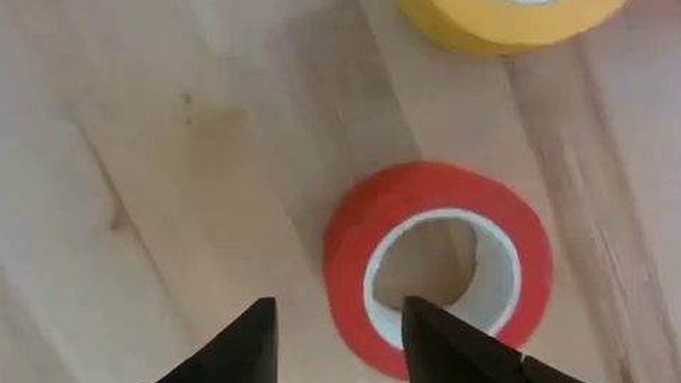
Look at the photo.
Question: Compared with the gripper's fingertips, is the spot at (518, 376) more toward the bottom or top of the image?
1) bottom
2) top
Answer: 1) bottom

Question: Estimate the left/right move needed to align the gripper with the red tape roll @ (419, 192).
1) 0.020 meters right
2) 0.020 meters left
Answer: 1) 0.020 meters right

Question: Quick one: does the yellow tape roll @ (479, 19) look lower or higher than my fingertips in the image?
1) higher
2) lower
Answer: 1) higher

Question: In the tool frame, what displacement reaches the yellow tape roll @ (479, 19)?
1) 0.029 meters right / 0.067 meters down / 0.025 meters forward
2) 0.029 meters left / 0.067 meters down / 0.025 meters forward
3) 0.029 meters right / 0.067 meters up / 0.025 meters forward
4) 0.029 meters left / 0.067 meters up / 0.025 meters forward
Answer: 3) 0.029 meters right / 0.067 meters up / 0.025 meters forward

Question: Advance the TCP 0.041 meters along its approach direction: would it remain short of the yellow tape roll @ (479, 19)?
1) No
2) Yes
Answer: 1) No

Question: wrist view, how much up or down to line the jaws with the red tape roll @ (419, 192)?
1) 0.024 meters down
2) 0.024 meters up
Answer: 2) 0.024 meters up

